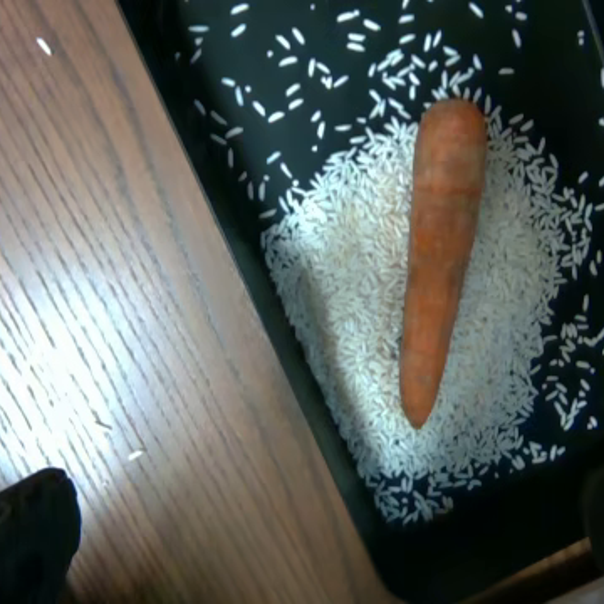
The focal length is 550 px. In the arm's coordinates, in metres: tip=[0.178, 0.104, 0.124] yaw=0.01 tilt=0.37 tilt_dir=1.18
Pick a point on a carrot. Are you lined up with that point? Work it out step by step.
Carrot: at (452, 136)
Where the gripper would land: (278, 350)
Offset right in the image ≈ 0.063 m
Offset up in the image ≈ 0.082 m
Image right, in the arm's axes = (cos(yaw), sin(yaw)) = (cos(0.01), sin(0.01)) = (1.000, 0.010)
Image up, in the arm's axes = (-sin(yaw), cos(yaw)) = (-0.010, 1.000)
Move = offset right * image right + offset up * image up = 0.063 * (1.000, 0.010) + 0.082 * (-0.010, 1.000) = (0.062, 0.083) m
Target = tip + move = (0.178, 0.104) + (0.062, 0.083) = (0.240, 0.187) m
Length of the move = sqrt(0.062^2 + 0.083^2) = 0.104 m
Lined up (within 0.02 m)? 0.104 >= 0.02, so no
